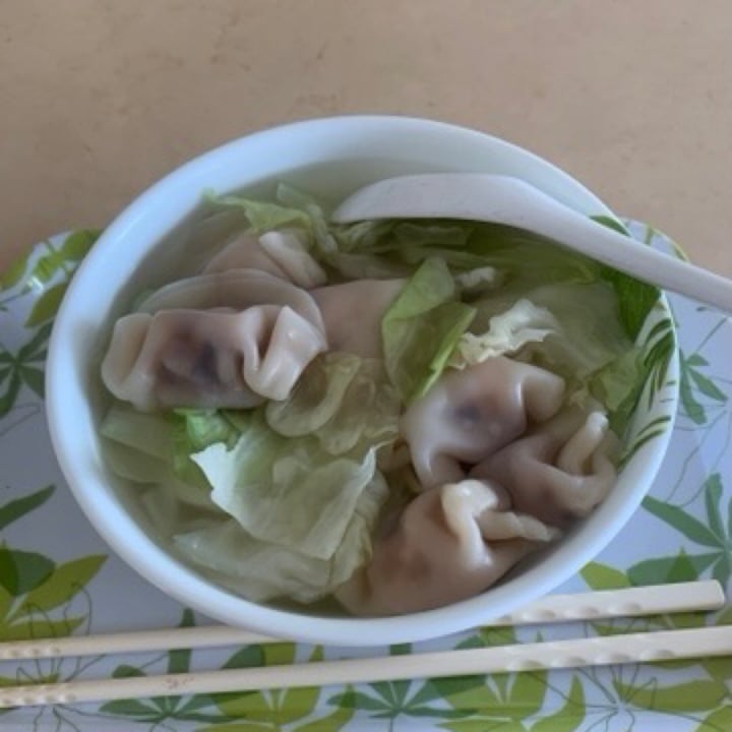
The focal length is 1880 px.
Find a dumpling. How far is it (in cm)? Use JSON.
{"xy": [209, 356], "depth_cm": 51.1}
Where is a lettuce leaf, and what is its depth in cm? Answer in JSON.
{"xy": [282, 560], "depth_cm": 49.5}
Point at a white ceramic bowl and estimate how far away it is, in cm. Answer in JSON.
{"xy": [326, 177], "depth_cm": 56.2}
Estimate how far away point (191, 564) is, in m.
0.498
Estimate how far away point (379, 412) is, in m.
0.511
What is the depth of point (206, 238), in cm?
55.4
